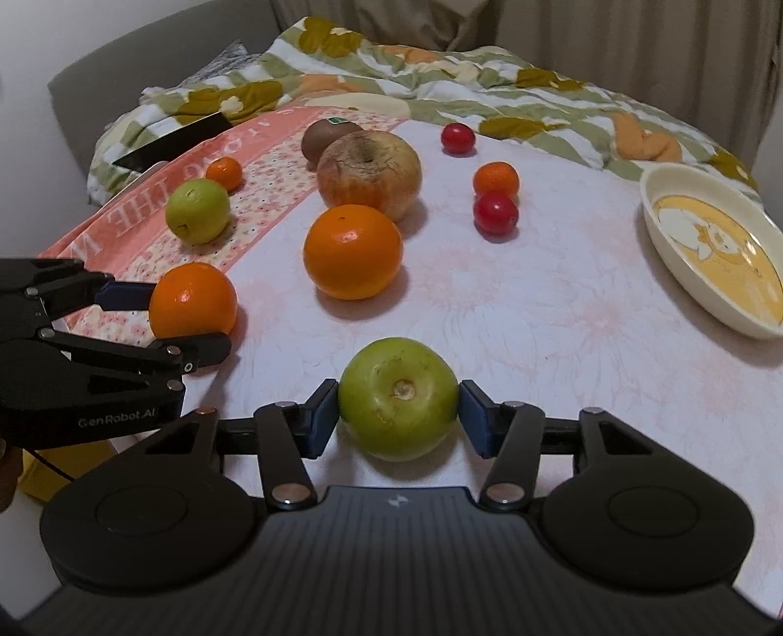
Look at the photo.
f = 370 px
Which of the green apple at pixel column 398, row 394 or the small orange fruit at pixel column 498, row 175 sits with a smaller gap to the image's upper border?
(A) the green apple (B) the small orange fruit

B

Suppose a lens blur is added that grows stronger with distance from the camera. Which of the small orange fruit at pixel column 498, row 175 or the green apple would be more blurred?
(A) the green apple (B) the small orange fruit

B

